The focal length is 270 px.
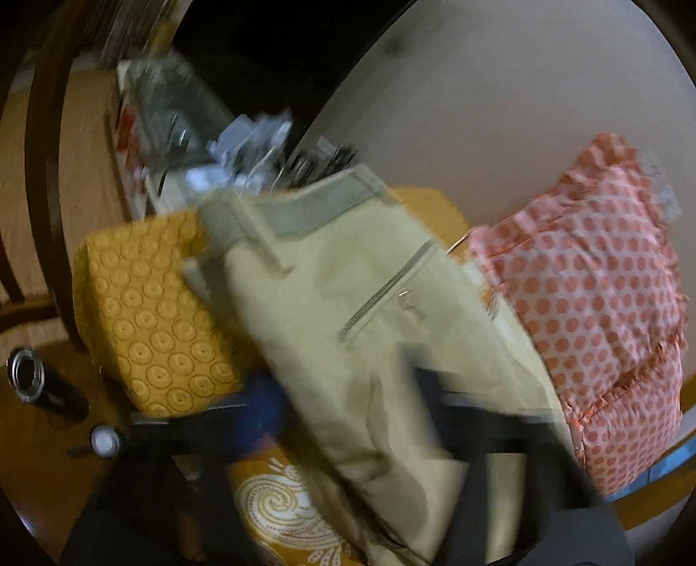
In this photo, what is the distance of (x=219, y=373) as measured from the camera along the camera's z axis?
0.332 ft

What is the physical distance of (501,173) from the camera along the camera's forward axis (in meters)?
0.475

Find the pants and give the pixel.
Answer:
(348,304)

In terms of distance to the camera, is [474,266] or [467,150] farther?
[467,150]

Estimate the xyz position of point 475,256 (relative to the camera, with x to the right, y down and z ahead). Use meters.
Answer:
(0.216, -0.052, 0.410)

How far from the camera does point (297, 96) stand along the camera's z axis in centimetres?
48.5

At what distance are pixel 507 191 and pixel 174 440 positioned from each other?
2.091 feet

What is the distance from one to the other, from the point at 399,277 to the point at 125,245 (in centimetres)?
16.4

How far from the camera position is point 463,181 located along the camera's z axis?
1.737 feet

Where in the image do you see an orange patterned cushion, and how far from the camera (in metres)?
[147,314], 0.092 metres

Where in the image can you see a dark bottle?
(34,379)

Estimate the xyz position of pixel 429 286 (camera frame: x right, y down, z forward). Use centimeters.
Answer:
(5.8, 0.0, 18.2)

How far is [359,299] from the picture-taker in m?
0.154

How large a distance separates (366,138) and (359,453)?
0.697 meters

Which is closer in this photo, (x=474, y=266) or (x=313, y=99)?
(x=474, y=266)

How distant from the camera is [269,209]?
152mm

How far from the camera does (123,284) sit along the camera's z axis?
89mm

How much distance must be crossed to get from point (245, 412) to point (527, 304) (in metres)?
0.480

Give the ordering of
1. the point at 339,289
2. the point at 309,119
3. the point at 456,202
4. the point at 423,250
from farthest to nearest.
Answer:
1. the point at 456,202
2. the point at 309,119
3. the point at 423,250
4. the point at 339,289

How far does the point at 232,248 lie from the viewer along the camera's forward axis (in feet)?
0.375
